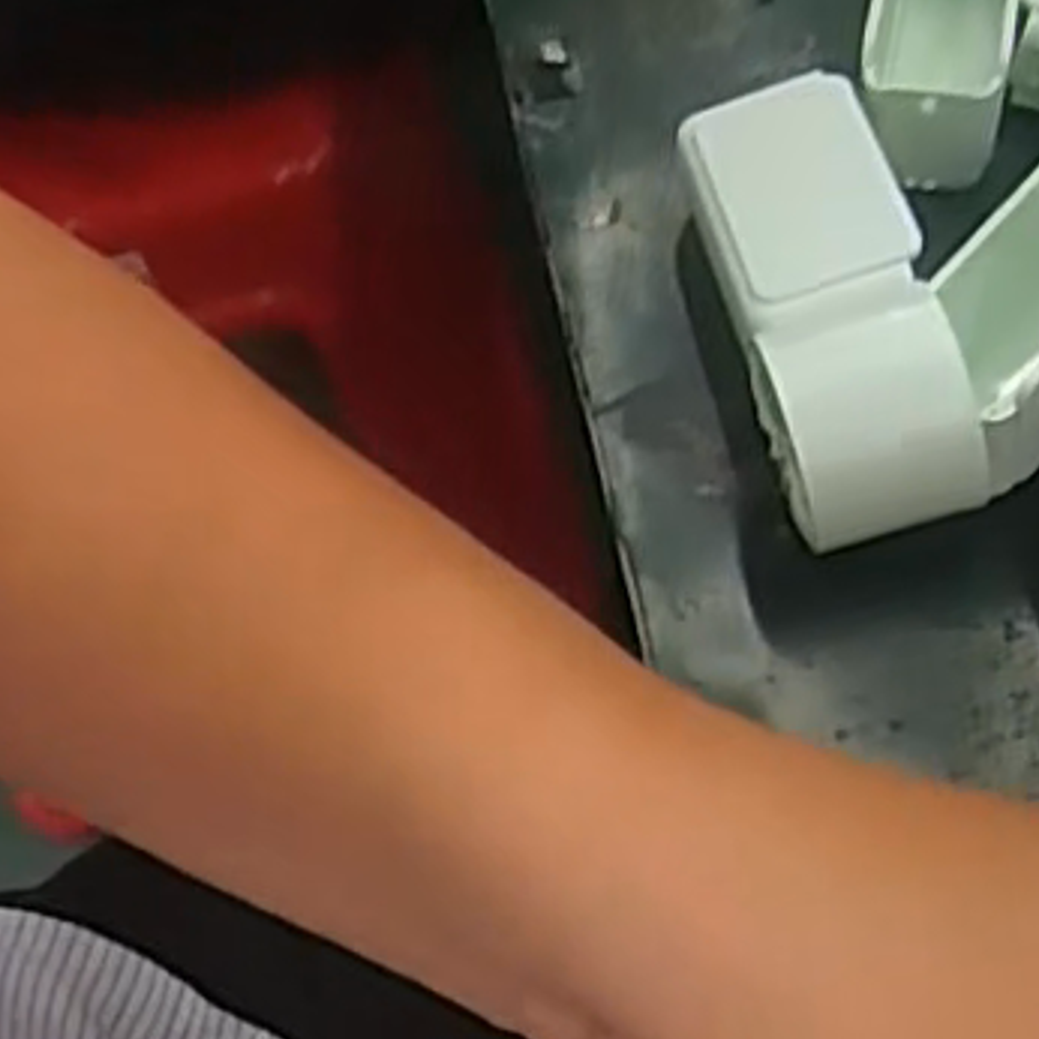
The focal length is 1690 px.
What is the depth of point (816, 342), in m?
0.29
